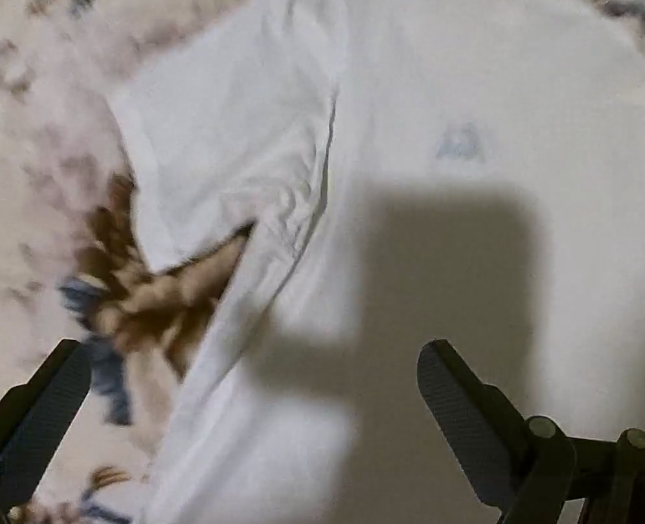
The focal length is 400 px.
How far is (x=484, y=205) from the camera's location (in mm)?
216

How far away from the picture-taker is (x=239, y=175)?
226 mm

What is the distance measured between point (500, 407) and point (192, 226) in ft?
0.631

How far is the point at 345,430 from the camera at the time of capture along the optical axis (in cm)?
20.4

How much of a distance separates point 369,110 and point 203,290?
148mm

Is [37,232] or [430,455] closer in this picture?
[430,455]

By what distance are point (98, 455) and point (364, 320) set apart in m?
0.194

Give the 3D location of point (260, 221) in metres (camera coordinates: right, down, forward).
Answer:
(-0.035, -0.023, 0.222)

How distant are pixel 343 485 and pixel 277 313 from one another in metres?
0.106

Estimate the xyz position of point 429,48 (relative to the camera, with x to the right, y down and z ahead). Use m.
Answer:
(0.078, -0.140, 0.235)

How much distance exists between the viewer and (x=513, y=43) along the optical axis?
0.758 ft

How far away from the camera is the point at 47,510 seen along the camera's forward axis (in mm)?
207

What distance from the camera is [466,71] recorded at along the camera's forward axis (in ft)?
0.755

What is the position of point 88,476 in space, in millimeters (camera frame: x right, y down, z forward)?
(-151, 153, 210)

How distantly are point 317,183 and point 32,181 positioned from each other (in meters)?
0.227

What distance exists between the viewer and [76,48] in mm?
269

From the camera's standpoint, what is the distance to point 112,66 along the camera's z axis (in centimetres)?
26.1

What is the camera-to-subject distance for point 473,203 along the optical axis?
0.217 meters

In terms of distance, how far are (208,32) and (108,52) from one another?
0.310 feet
